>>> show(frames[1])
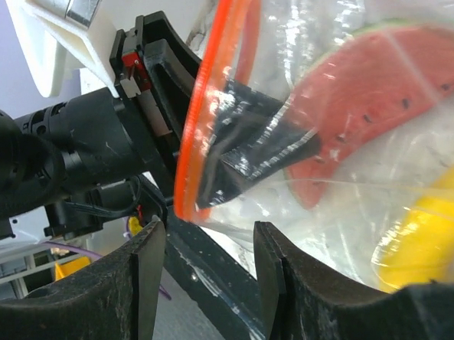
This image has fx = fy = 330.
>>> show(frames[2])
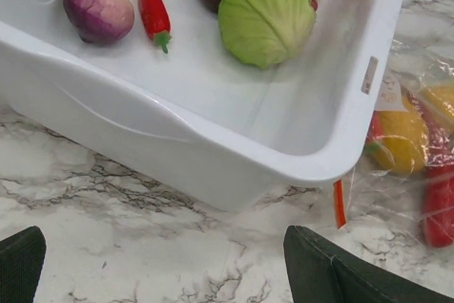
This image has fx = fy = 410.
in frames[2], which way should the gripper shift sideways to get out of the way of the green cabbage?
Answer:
Left
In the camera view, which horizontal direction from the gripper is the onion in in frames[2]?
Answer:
Left
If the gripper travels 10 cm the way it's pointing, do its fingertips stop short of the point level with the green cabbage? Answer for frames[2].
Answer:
Yes
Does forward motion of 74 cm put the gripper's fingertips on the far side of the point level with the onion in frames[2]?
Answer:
Yes
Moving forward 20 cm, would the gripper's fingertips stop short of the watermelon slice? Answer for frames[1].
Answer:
No
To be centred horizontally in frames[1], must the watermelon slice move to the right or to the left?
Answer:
Left
